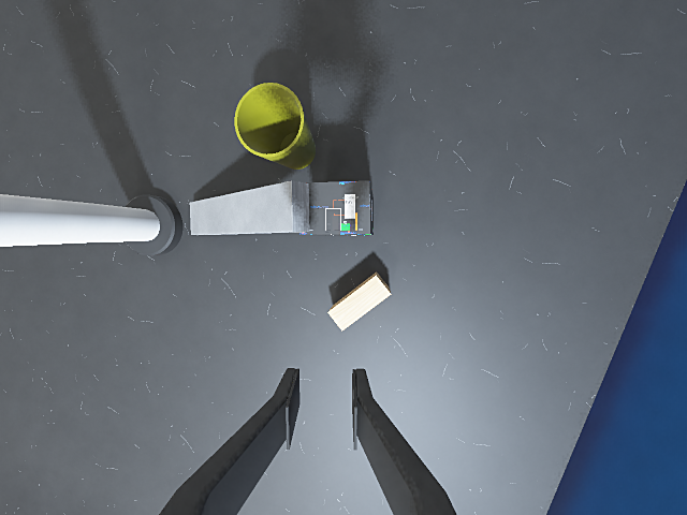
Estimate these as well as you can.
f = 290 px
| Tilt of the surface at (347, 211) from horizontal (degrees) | 0° |
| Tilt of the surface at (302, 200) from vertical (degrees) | 33° |
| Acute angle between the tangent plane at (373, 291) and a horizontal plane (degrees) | 0° |
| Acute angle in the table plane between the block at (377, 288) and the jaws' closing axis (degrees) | 39° |
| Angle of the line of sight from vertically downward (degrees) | 8° |
